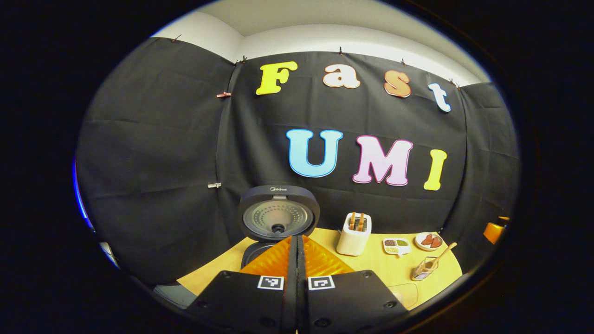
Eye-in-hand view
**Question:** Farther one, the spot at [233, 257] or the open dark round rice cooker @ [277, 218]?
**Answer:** the spot at [233, 257]

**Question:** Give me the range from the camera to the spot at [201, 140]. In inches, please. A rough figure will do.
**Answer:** Close to 32 in.

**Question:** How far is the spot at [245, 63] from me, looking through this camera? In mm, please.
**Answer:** Somewhere near 912 mm.

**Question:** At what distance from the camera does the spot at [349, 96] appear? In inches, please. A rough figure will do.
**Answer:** That's 31 in.

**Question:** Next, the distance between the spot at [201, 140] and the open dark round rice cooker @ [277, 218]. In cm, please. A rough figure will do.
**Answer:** Roughly 79 cm.

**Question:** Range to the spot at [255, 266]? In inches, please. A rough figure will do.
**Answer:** It's roughly 3 in from the lens.

